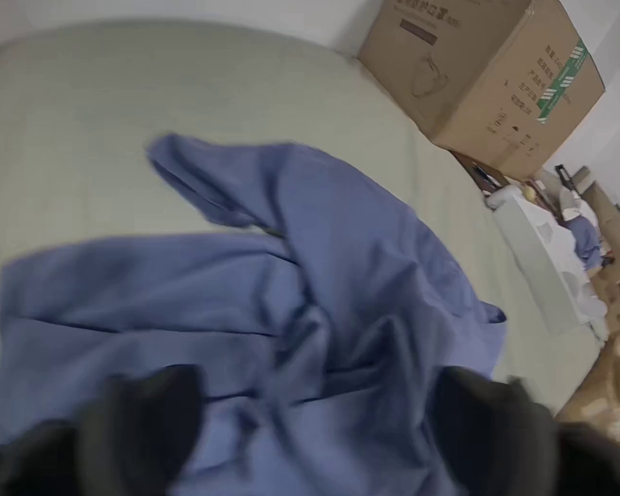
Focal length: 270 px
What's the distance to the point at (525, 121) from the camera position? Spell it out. five hundred thirty-five millimetres
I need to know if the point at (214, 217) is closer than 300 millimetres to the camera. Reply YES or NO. YES
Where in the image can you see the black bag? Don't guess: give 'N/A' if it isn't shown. N/A
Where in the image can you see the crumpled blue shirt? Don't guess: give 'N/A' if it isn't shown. (236, 323)
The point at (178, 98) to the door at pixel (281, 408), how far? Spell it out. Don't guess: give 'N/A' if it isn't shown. N/A
